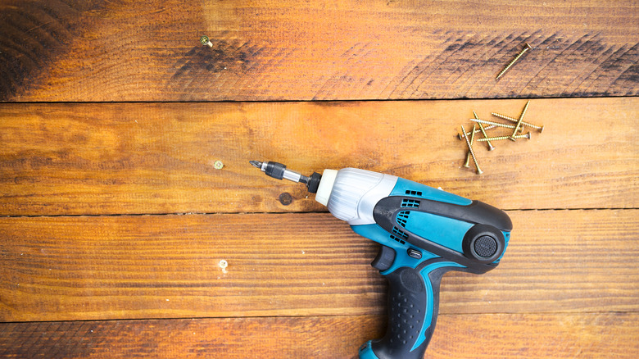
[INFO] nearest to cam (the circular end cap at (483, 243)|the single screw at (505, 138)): circular end cap
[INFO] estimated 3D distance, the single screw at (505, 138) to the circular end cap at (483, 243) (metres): 0.114
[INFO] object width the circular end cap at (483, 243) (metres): 0.034
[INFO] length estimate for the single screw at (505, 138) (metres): 0.049
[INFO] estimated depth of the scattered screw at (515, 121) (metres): 0.389
